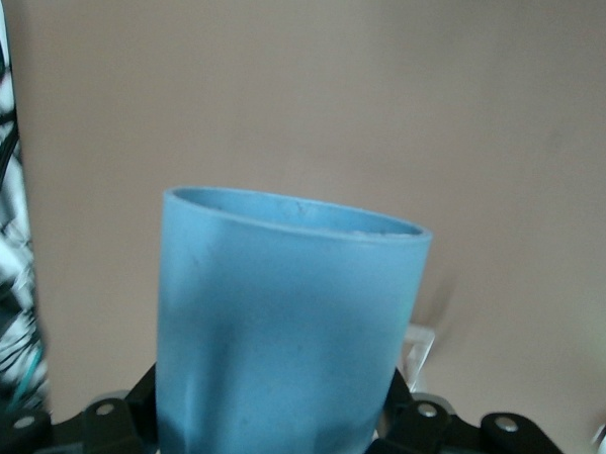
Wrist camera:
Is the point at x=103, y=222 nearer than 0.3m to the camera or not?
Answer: no
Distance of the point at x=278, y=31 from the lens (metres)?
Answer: 0.446m
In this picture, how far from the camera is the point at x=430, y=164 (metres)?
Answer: 0.478m
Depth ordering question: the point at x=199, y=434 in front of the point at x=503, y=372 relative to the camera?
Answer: yes
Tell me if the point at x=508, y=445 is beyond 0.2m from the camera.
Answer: no
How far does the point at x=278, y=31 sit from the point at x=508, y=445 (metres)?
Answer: 0.454m
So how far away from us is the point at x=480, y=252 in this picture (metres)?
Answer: 0.511m
